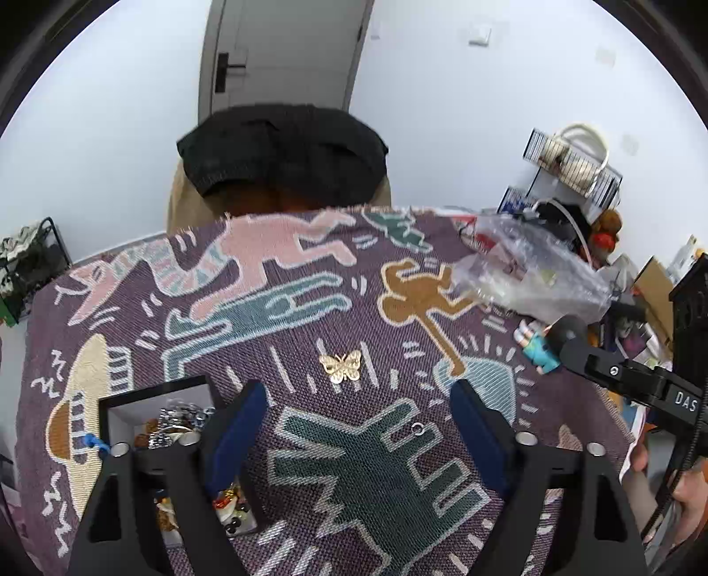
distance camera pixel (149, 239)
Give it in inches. 50.5in from the camera.
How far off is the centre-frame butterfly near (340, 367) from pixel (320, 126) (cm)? Roughly 52.7cm.
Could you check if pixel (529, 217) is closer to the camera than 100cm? Yep
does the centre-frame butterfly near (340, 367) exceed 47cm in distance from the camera Nope
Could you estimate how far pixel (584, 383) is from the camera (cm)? Roughly 29.9cm from the viewpoint.
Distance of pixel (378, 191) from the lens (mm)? Its depth is about 586mm.
